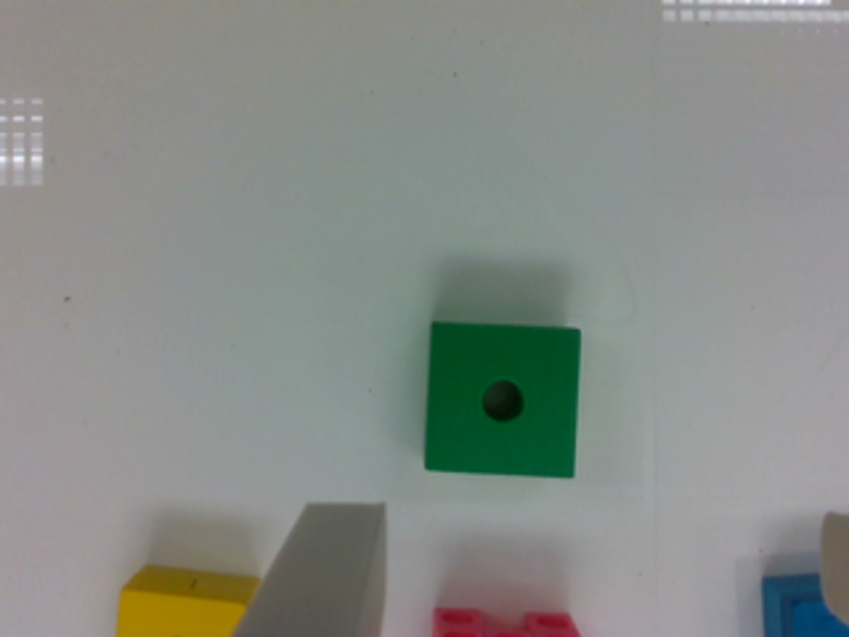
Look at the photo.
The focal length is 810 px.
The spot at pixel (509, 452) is 1.2 inches above the tabletop.
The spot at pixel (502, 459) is 1.2 inches above the tabletop.
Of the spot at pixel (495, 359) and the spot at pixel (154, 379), the spot at pixel (154, 379) is lower.
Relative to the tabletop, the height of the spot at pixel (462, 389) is 1.1 inches.
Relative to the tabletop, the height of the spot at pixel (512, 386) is 0.8 inches.
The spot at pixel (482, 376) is 1.1 inches above the tabletop.
